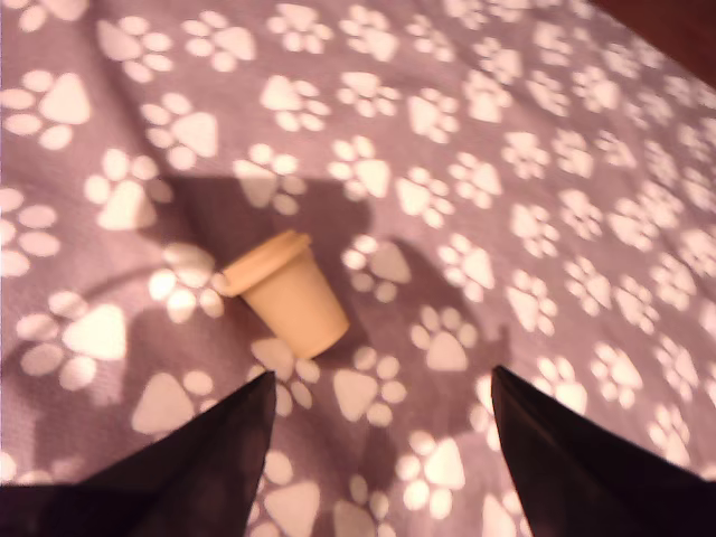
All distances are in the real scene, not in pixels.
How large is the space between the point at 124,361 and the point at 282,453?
0.06 metres

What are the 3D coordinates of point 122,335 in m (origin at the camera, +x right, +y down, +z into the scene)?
(-0.082, 0.021, 0.174)

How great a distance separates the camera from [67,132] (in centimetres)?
18.8

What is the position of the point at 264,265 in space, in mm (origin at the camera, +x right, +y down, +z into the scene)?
(-34, -2, 175)

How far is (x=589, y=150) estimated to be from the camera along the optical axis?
0.33 m

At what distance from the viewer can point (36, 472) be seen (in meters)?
0.15

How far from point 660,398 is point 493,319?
0.372 feet

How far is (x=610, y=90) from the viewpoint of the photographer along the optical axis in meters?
0.36

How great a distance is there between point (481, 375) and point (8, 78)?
0.23m

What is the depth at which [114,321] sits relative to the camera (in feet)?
0.57

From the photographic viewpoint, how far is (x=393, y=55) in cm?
28.3

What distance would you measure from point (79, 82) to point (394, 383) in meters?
0.17

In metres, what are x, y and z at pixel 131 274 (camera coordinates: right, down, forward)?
(-0.082, 0.001, 0.181)

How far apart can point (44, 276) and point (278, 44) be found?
15.6 centimetres

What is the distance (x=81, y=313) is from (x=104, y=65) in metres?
0.10

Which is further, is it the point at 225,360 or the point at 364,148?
the point at 364,148

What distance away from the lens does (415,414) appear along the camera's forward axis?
0.702 feet

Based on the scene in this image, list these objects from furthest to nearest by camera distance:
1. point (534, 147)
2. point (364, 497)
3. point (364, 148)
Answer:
point (534, 147), point (364, 148), point (364, 497)

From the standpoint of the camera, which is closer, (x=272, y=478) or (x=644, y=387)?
(x=272, y=478)

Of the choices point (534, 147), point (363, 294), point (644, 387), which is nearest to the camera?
point (363, 294)

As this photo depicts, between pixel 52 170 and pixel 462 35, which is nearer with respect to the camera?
pixel 52 170

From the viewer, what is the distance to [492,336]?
246mm

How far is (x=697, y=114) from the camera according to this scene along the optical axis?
408 millimetres
